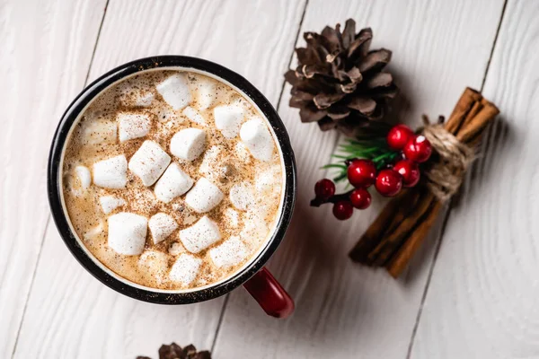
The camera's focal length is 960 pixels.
| range to the marshmallow located at [149, 162] | 13.2 inches |
| the small pine cone located at [342, 82] range from camera | 14.3 inches |
| distance between the bundle of cinnamon stick located at [423, 196] and the hot chocolate located at [172, 179] | 4.1 inches |
| camera-to-hot chocolate distance | 13.3 inches |
| distance from camera to the bundle of cinnamon stick | 15.0 inches |
| point-to-point distance the marshmallow located at [149, 162]–the green pine sprig located at [364, 153] | 3.6 inches |
